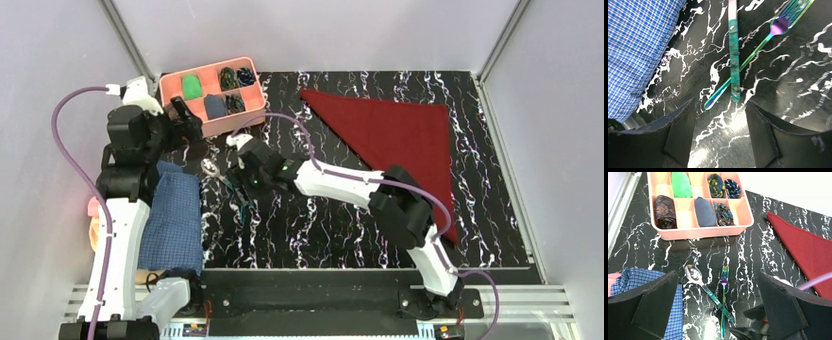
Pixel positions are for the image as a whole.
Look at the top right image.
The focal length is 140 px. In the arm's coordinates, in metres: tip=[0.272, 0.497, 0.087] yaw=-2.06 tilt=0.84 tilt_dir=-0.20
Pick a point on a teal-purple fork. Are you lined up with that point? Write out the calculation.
Teal-purple fork: pixel (779, 24)
Spot straight below the gripper: (731, 95)
Gap right in the image ≈ 0.064 m
Gap up in the image ≈ 0.097 m
Image right, in the arm's axes = (cos(yaw), sin(yaw)) = (cos(-2.06), sin(-2.06)) = (-0.470, -0.883)
Image up, in the arm's axes = (-sin(yaw), cos(yaw)) = (0.883, -0.470)
Move = gap right × image right + gap up × image up = 0.064 × (-0.470, -0.883) + 0.097 × (0.883, -0.470) = (0.056, -0.102) m
Goal = tip + move = (0.272, 0.497) + (0.056, -0.102) = (0.328, 0.395) m
Length of the move = √(0.056² + (-0.102)²) = 0.116 m
Lined up (within 0.02 m)? 0.116 ≥ 0.02, so no
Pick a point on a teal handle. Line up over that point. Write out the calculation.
Teal handle: pixel (733, 59)
Spot straight below the gripper: (731, 95)
Gap right in the image ≈ 0.004 m
Gap up in the image ≈ 0.052 m
Image right, in the arm's axes = (cos(yaw), sin(yaw)) = (cos(-2.06), sin(-2.06)) = (-0.470, -0.883)
Image up, in the arm's axes = (-sin(yaw), cos(yaw)) = (0.883, -0.470)
Move = gap right × image right + gap up × image up = 0.004 × (-0.470, -0.883) + 0.052 × (0.883, -0.470) = (0.044, -0.028) m
Goal = tip + move = (0.272, 0.497) + (0.044, -0.028) = (0.316, 0.469) m
Length of the move = √(0.044² + (-0.028)²) = 0.052 m
Lined up already (within 0.02 m)? 0.052 ≥ 0.02, so no
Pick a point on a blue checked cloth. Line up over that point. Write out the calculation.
Blue checked cloth: pixel (639, 45)
Spot straight below the gripper: (731, 95)
Gap right in the image ≈ -0.133 m
Gap up in the image ≈ 0.076 m
Image right, in the arm's axes = (cos(yaw), sin(yaw)) = (cos(-2.06), sin(-2.06)) = (-0.470, -0.883)
Image up, in the arm's axes = (-sin(yaw), cos(yaw)) = (0.883, -0.470)
Move = gap right × image right + gap up × image up = -0.133 × (-0.470, -0.883) + 0.076 × (0.883, -0.470) = (0.130, 0.082) m
Goal = tip + move = (0.272, 0.497) + (0.130, 0.082) = (0.402, 0.579) m
Length of the move = √(0.130² + 0.082²) = 0.154 m
Lined up already (within 0.02 m)? 0.154 ≥ 0.02, so no
